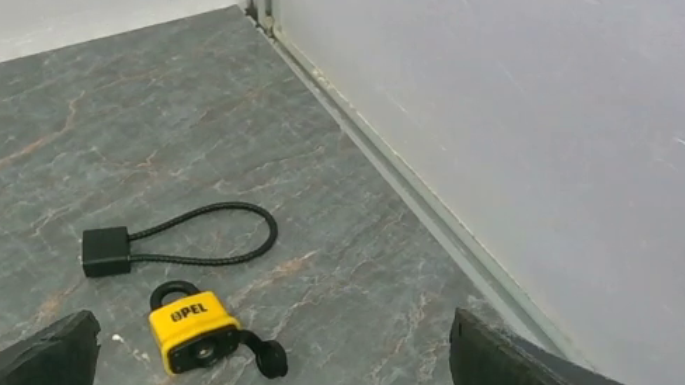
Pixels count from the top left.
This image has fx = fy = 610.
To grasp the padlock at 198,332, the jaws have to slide left.
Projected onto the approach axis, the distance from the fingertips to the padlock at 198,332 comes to 4.2 inches.
